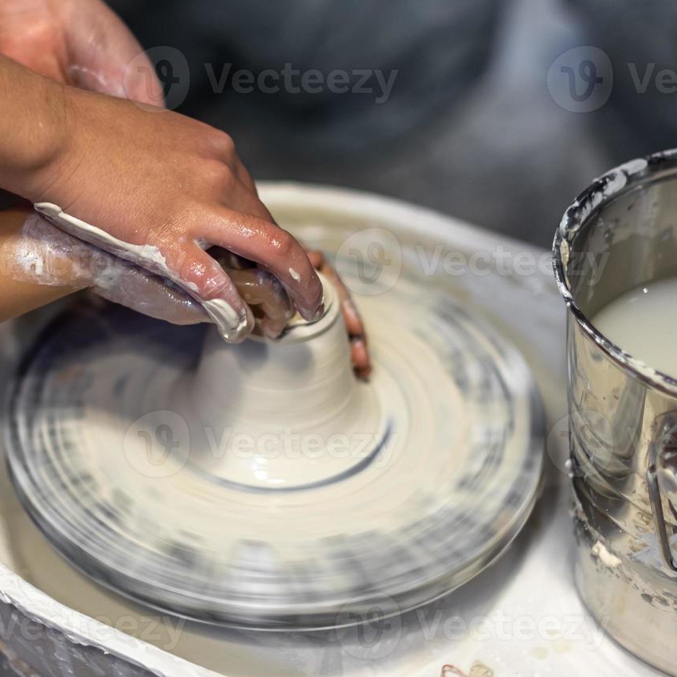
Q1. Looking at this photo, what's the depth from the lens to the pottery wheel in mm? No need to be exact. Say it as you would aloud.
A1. nine hundred nineteen millimetres

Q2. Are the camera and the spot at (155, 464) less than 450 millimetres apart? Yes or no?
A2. no

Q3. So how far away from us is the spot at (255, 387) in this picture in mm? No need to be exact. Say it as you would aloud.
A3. nine hundred thirteen millimetres

